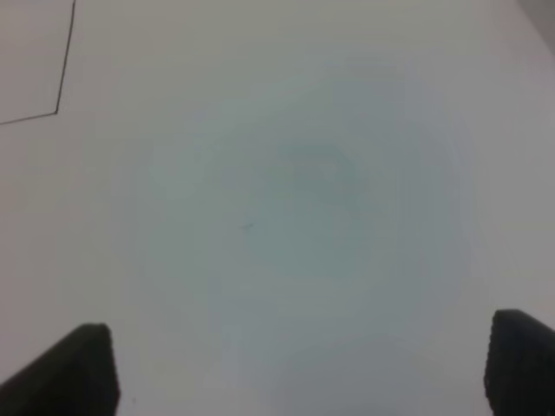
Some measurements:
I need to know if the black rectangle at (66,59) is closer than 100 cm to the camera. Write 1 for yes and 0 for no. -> 1
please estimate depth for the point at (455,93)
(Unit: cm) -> 49.1 cm
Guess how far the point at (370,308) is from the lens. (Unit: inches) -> 14.6 in
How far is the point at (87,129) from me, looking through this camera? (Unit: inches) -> 19.9 in
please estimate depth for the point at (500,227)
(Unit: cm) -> 40.0 cm
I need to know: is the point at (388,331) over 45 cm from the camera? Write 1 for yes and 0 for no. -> 0
